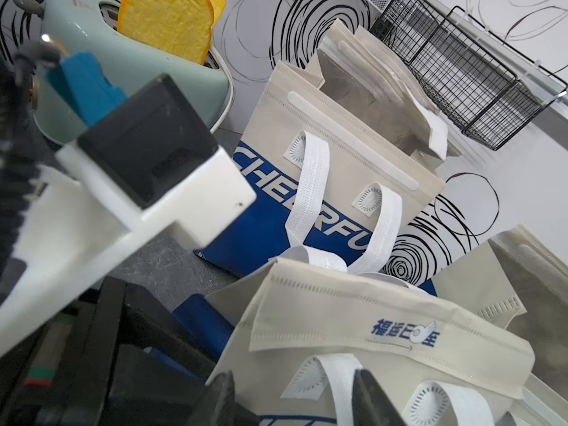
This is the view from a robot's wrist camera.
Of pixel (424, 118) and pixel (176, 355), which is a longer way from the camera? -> Pixel (424, 118).
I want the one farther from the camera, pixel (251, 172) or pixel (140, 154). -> Pixel (251, 172).
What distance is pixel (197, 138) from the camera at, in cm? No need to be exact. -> ~9 cm.
